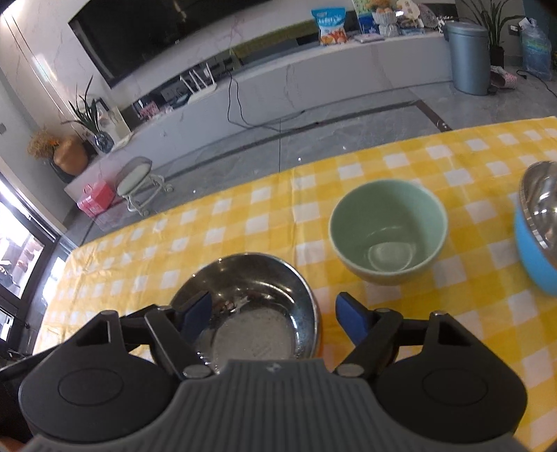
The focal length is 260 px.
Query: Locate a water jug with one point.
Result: Not found
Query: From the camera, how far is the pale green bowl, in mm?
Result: 226
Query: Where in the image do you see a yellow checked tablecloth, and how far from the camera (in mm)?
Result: (264, 222), 321 mm
